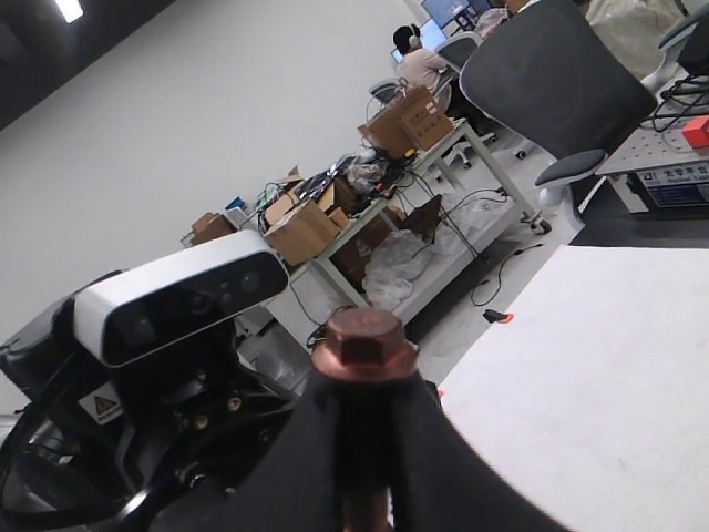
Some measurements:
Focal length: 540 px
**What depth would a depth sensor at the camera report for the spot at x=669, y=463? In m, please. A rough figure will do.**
0.46 metres

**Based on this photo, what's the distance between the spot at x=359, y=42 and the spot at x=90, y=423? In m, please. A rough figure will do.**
4.12 metres

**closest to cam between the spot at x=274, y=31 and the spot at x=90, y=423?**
the spot at x=90, y=423

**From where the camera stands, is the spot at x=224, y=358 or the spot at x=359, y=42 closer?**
the spot at x=224, y=358

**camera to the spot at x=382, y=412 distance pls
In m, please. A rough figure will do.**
0.10 metres

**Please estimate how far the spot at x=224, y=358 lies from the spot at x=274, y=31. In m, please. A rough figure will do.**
4.02 metres

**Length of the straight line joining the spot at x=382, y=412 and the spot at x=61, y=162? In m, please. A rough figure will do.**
4.03 metres

